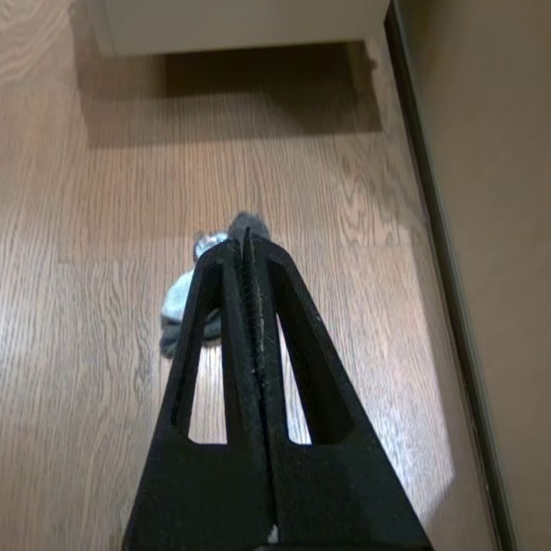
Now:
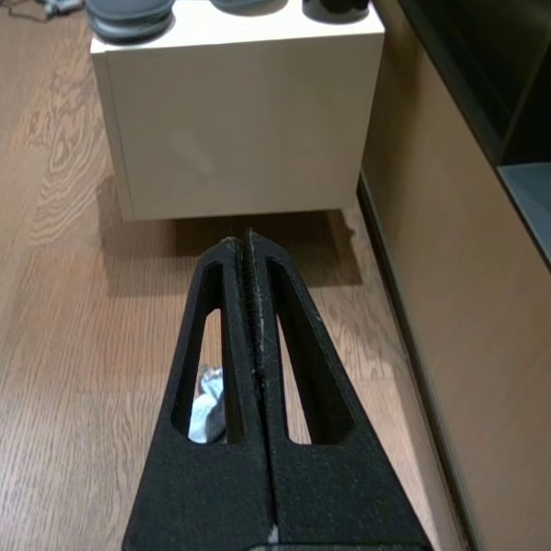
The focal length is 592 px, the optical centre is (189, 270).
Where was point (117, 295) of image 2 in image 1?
[99, 146]
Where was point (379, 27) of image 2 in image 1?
out of view
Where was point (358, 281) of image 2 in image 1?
[377, 126]
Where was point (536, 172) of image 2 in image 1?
out of view
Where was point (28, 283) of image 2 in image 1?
out of view
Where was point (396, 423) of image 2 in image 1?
[409, 295]
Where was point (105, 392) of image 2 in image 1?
[91, 262]
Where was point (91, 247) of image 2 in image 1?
[66, 86]
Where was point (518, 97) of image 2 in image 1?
out of view
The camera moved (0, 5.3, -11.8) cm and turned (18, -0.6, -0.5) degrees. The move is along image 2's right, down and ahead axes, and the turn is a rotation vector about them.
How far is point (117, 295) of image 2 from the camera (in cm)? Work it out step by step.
Same point in image 1: (99, 146)
Lens distortion: small
With the camera's turn undone = (99, 146) rotated by (-18, 0.6, 0.5) degrees = (107, 333)
Shift in y = 333 - 295 = 38 px
Pixels from centre = 333 - 270 = 63 px
Depth = (focal length * move down - pixels from centre * move ahead) / shift = (592 * 5.3 - 63 * (-11.8)) / 38 = (3137.6 - (-743.4)) / 38 = 3881 / 38 = 102.1 cm
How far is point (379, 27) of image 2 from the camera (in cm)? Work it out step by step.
Same point in image 1: out of view, so can't triangulate
Estimated depth ≈ 77.1 cm
